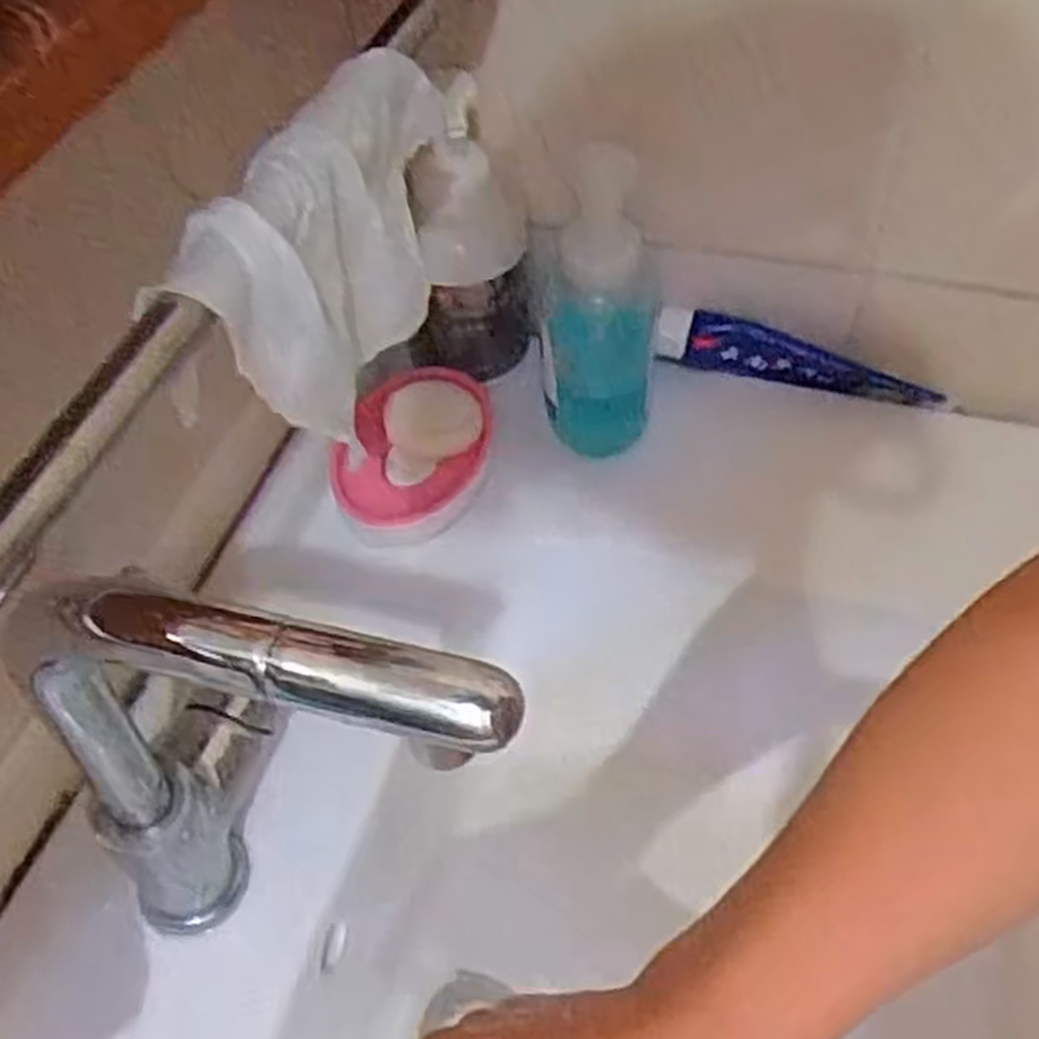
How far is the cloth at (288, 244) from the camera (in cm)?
40.0
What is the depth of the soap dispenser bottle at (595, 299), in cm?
58.5
